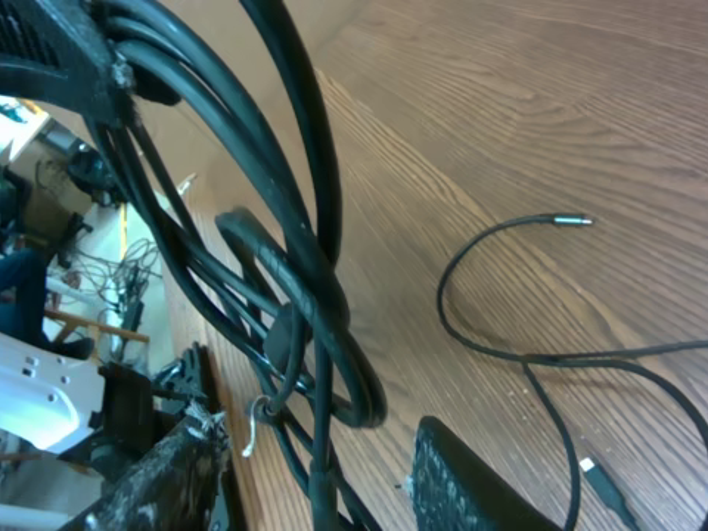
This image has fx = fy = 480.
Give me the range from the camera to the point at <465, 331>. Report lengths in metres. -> 0.421 metres
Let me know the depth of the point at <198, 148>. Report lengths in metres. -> 0.876 metres
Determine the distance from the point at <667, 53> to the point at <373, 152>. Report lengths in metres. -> 0.313 metres
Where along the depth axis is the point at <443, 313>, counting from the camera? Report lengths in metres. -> 0.440 metres
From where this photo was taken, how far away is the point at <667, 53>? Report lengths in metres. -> 0.441 metres
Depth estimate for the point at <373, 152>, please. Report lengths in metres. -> 0.619 metres
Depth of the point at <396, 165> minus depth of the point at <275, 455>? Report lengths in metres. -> 0.108 metres
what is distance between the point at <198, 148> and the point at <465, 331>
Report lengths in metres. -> 0.658 metres
